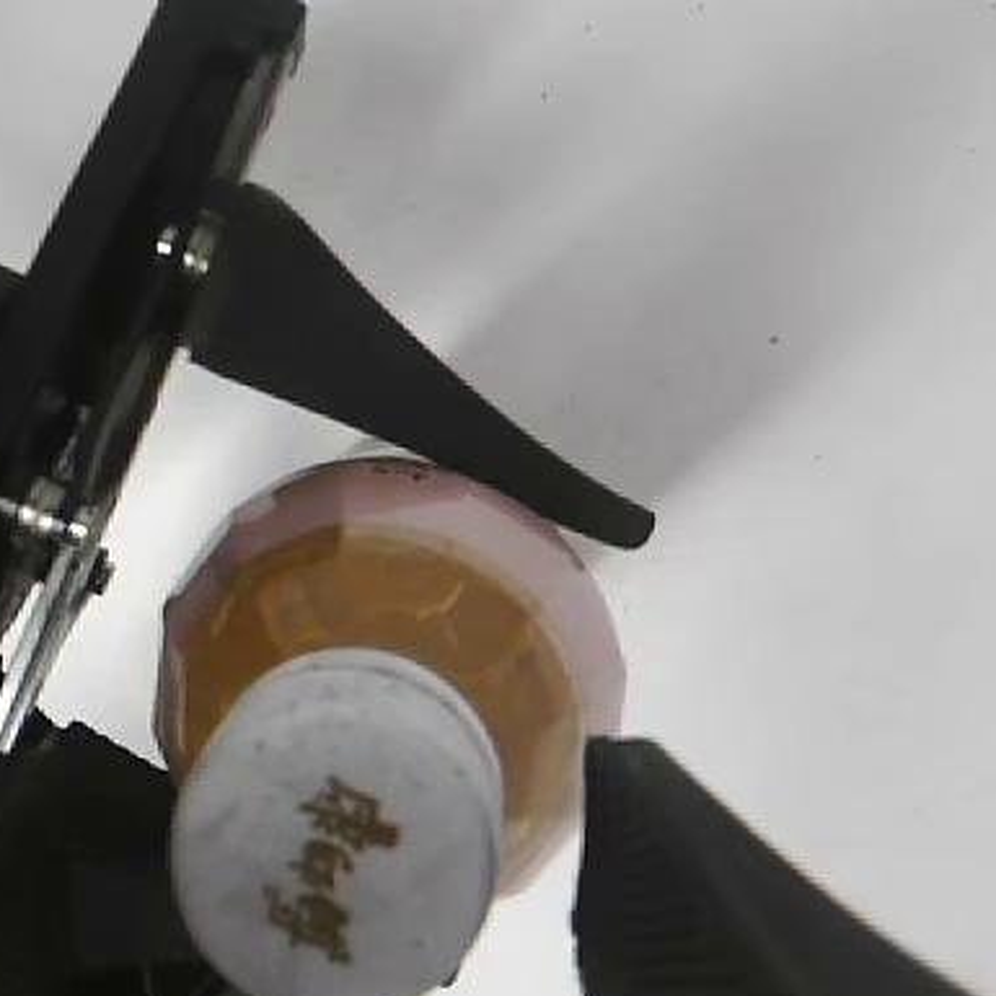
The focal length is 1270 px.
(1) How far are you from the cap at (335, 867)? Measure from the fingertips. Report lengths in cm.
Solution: 1.0 centimeters.
